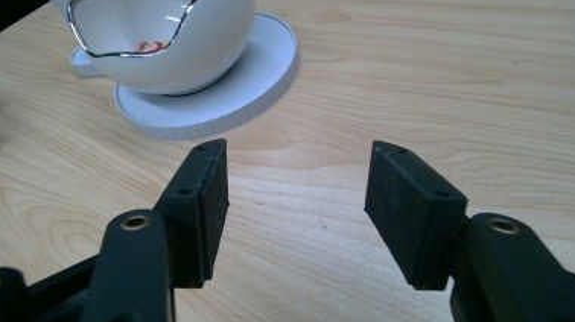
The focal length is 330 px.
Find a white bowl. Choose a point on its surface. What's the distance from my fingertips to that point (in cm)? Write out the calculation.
Where the fingertips would meet: at (297, 174), depth ≈ 11.2 cm
White bowl: at (162, 23), depth ≈ 29.2 cm
Forward = object depth − fingertip depth = 29.2 − 11.2 = 18.0 cm
Right of the fingertips ≈ -10.6 cm
Down from the fingertips ≈ -12.3 cm
Straight-line distance = √(forward² + right² + down²) = √(18.0² + (-10.6)² + (-12.3)²) = 24.2 cm
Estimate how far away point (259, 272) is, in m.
0.18
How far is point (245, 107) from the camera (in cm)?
24.5
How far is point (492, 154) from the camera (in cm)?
19.3
